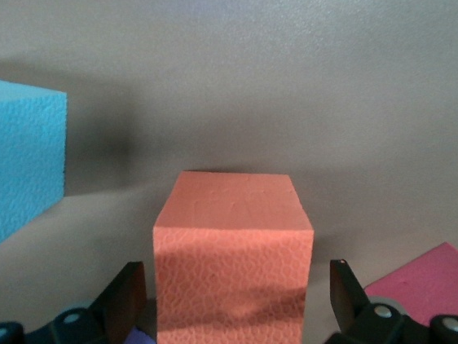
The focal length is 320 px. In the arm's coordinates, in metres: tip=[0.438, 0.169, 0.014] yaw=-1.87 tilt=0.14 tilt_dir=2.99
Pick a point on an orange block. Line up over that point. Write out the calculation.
Orange block: pixel (231, 266)
Spot straight below the gripper: (237, 264)
Error right in the image ~ 0.000 m
Error up in the image ~ 0.027 m
Image right, in the arm's axes = (cos(yaw), sin(yaw)) = (cos(-1.87), sin(-1.87)) = (-0.295, -0.956)
Image up, in the arm's axes = (-sin(yaw), cos(yaw)) = (0.956, -0.295)
Move = error right * image right + error up * image up = 0.000 * (-0.295, -0.956) + 0.027 * (0.956, -0.295) = (0.026, -0.008) m
Goal = tip + move = (0.438, 0.169) + (0.026, -0.008) = (0.464, 0.161) m
Length of the move = sqrt(0.026**2 + (-0.008)**2) = 0.027 m
Already lined up (within 0.02 m)? 0.027 >= 0.02, so no
